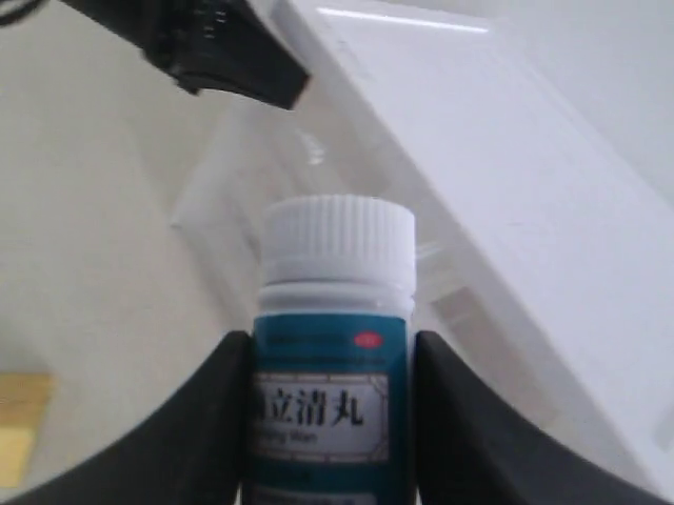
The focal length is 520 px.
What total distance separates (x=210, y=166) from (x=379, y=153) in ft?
0.640

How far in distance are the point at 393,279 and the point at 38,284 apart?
37.4 centimetres

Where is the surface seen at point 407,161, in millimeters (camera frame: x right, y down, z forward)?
(39, -38, 284)

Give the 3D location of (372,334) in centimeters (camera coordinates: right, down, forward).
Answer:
(0.7, 1.9, 9.6)

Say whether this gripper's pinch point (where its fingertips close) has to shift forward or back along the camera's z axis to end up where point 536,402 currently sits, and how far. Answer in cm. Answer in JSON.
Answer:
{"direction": "forward", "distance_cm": 13.4}

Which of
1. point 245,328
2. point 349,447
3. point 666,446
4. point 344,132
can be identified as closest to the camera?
point 349,447

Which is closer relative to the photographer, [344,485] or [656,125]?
[344,485]

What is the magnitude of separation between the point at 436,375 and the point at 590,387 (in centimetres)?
17.1

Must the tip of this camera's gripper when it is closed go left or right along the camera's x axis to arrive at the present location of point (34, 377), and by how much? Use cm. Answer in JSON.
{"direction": "left", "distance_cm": 20.0}

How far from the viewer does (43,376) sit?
35.2cm

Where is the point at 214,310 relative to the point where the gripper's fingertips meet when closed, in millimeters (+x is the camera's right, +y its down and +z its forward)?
(-104, 38, 329)

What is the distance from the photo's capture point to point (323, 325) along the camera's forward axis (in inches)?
3.73

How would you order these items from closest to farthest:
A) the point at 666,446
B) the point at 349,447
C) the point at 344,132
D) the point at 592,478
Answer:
the point at 592,478
the point at 349,447
the point at 666,446
the point at 344,132

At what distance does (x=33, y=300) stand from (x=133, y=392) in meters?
0.101

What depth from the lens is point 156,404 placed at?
0.376 m

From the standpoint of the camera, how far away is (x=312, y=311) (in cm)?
9.6

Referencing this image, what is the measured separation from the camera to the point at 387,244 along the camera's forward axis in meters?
0.103

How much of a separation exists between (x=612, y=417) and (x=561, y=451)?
0.185m

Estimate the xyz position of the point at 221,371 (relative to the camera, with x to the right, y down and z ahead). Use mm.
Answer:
(-21, 26, 95)

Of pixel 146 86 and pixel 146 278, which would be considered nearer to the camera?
pixel 146 278

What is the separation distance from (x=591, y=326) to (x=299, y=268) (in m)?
0.218

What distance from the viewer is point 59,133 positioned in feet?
1.634

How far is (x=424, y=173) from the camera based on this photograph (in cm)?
27.9

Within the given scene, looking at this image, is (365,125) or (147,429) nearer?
(147,429)

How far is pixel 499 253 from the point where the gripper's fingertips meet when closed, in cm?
16.6

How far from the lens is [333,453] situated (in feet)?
0.296

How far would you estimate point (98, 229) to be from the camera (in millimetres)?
448
